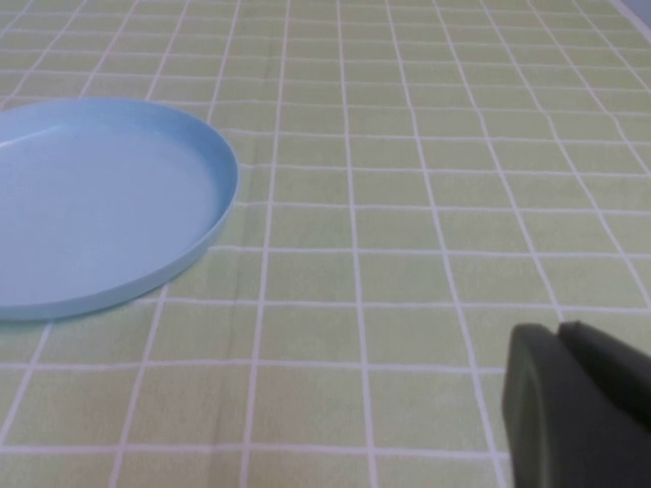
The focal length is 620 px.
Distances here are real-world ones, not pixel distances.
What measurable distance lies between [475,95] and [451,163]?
9.9cm

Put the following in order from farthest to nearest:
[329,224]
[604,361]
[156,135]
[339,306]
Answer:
[156,135] > [329,224] > [339,306] > [604,361]

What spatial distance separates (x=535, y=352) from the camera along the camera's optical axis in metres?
0.100

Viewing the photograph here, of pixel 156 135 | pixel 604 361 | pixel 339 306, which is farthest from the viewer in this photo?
pixel 156 135

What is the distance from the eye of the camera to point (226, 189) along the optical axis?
1.195ft

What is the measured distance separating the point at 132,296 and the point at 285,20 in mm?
357

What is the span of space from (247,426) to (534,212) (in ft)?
0.718

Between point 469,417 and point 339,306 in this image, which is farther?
point 339,306

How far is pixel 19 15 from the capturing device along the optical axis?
21.43 inches

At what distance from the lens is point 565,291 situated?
32.5cm

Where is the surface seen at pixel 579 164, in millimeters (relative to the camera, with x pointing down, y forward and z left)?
(-62, 413, -170)

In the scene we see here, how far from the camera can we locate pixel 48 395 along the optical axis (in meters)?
0.265

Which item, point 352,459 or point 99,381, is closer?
point 352,459

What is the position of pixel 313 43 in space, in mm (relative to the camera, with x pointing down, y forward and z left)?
(-184, 533, 8)

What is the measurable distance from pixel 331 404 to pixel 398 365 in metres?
0.038

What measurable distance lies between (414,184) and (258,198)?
0.324ft

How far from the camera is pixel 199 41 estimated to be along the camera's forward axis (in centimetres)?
52.4

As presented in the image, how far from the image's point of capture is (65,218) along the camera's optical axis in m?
0.348

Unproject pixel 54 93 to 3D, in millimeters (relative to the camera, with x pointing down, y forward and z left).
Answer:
(-119, 449, 194)

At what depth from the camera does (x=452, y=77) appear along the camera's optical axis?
1.632 feet

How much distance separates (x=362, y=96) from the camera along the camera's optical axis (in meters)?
0.470

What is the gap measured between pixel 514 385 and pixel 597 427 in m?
0.037

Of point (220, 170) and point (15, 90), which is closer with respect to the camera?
point (220, 170)
